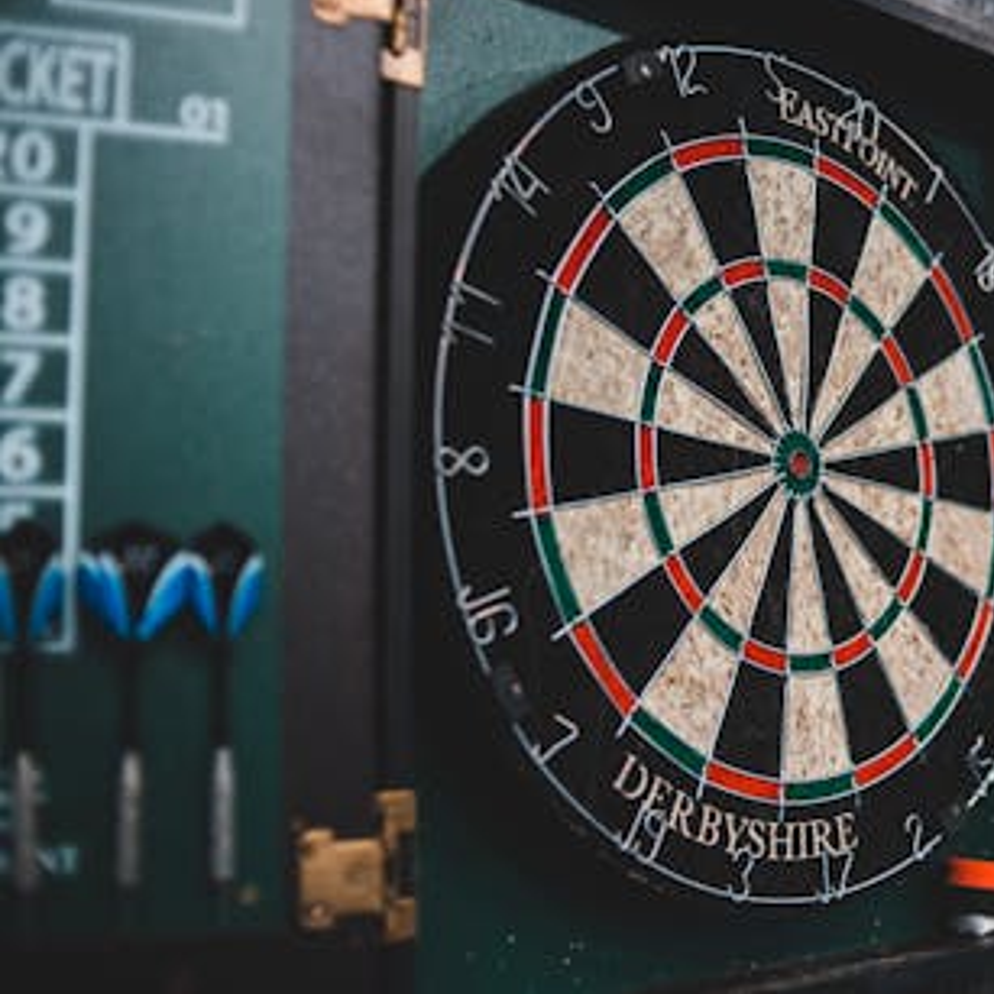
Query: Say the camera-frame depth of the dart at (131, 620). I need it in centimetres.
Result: 90.5
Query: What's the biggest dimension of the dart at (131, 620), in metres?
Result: 0.140
